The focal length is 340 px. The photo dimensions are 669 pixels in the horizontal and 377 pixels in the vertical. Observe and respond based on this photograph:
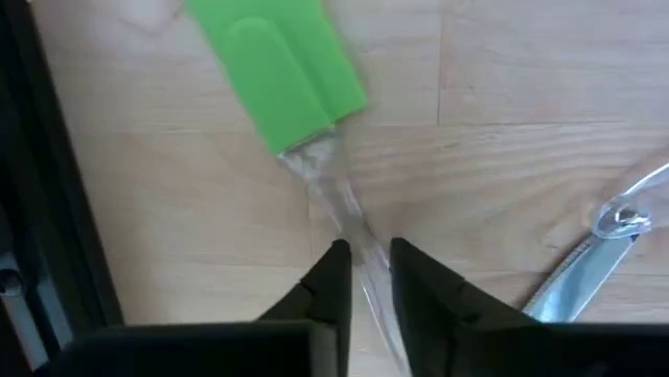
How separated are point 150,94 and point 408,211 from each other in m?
0.091

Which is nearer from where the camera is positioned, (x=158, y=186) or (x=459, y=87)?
(x=459, y=87)

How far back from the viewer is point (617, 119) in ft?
0.289

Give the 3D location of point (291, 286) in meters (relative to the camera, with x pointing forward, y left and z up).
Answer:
(0.124, 0.017, -0.034)

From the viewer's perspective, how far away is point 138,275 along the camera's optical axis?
0.135 m

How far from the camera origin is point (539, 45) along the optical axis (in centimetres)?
8.6

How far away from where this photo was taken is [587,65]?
0.085m

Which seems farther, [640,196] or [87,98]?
[87,98]

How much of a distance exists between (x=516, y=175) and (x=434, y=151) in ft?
0.080

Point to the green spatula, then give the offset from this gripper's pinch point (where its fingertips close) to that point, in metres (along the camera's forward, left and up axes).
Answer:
(280, 75), offset (-0.012, 0.026, 0.052)

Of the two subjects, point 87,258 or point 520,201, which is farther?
point 87,258

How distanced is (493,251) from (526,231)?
0.011 metres

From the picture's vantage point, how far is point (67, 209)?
120mm

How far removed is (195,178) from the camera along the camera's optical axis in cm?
11.6

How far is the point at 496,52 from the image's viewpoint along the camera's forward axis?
88 mm

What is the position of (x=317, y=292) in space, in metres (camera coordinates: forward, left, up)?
(0.070, 0.004, -0.021)

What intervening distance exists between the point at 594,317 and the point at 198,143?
139 mm

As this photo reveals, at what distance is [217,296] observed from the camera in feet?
0.431
